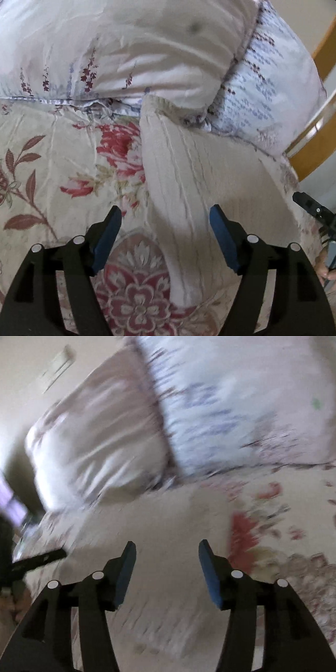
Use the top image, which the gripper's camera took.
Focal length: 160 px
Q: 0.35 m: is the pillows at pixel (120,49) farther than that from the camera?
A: no
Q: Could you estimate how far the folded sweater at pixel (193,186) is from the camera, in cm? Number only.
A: 14.0
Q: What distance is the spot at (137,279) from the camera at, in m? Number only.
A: 0.115
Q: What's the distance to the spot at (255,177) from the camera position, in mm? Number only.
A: 226
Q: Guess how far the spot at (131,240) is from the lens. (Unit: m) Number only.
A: 0.137
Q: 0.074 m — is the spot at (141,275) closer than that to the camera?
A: no
